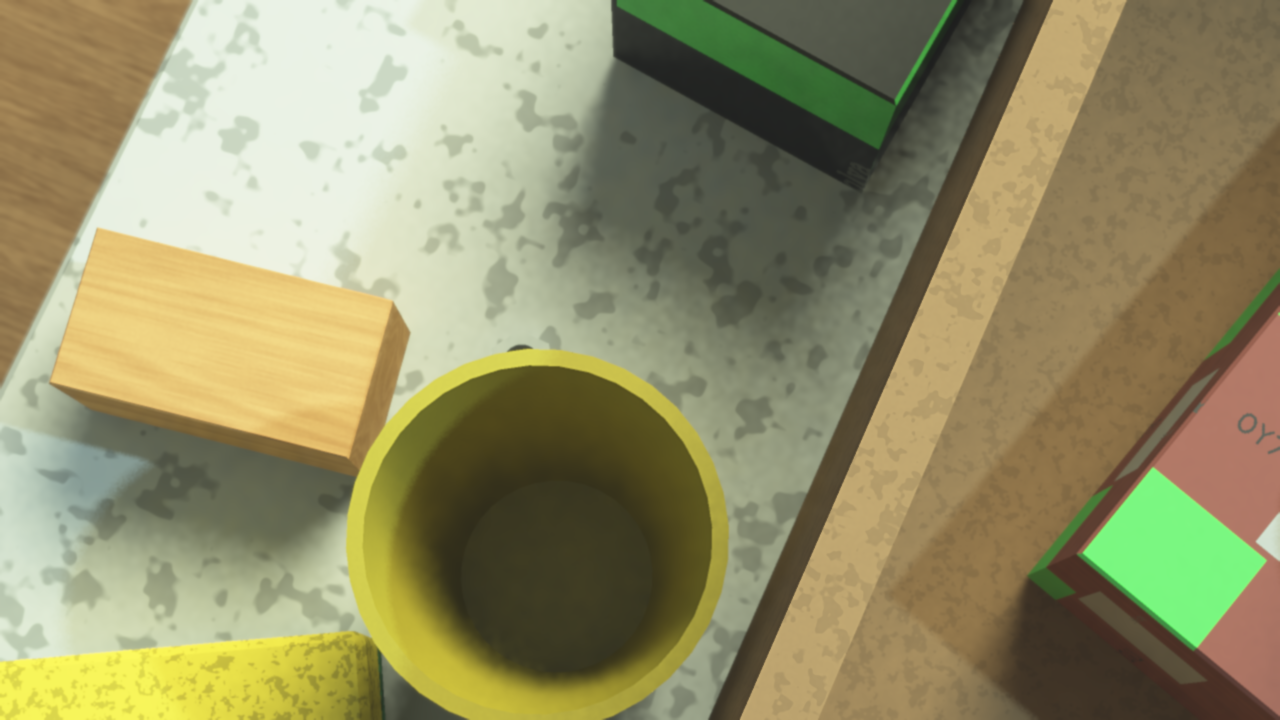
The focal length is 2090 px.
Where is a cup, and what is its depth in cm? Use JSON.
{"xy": [537, 538], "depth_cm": 46.0}
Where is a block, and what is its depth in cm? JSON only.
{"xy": [231, 352], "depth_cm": 43.6}
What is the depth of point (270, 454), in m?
0.465
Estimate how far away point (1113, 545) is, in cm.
40.6
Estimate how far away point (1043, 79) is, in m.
0.306
